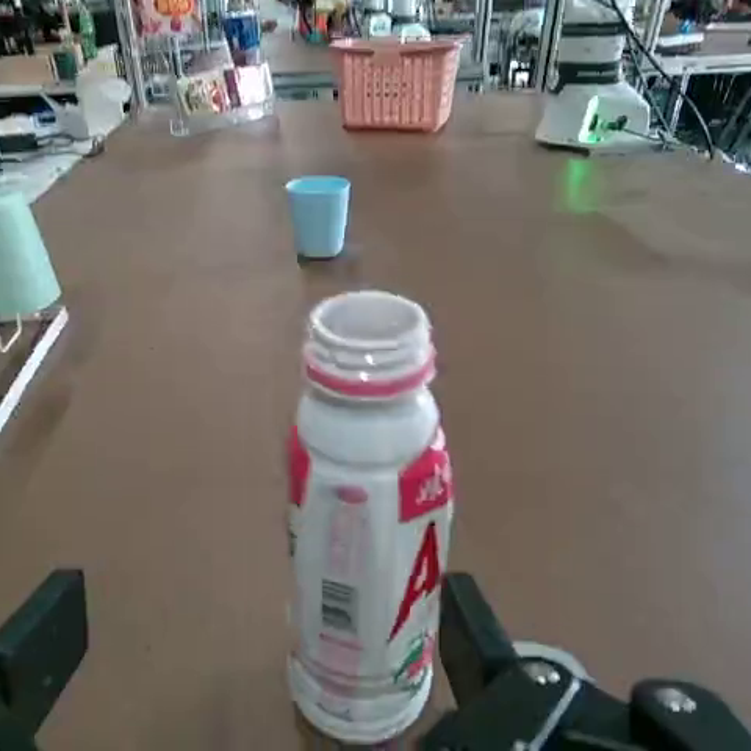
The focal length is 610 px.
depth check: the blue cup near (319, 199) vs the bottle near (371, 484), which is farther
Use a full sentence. For the blue cup near (319, 199) versus the bottle near (371, 484), the deeper object is the blue cup.
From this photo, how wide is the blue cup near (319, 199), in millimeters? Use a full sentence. The span of the blue cup near (319, 199) from edge to edge is 65 millimeters.
